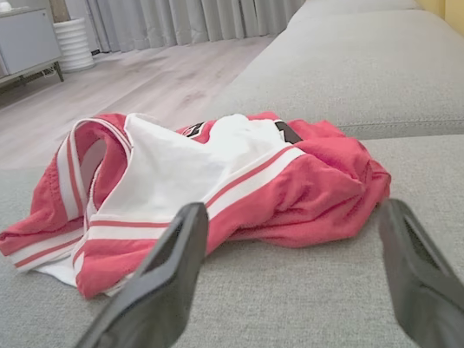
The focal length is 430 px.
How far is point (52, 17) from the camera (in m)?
3.115
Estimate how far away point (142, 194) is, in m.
0.291
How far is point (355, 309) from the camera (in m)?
0.229
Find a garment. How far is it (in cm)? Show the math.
Position in the image: (289, 181)
Edges: (13, 225), (361, 144)
Size in the image = sqrt((361 - 13)**2 + (225 - 144)**2) = 357 px
Actual size ~ 24.5 cm
Distance = focal length * actual size / size in the image = 430 * 24.5 / 357 = 29.5 cm
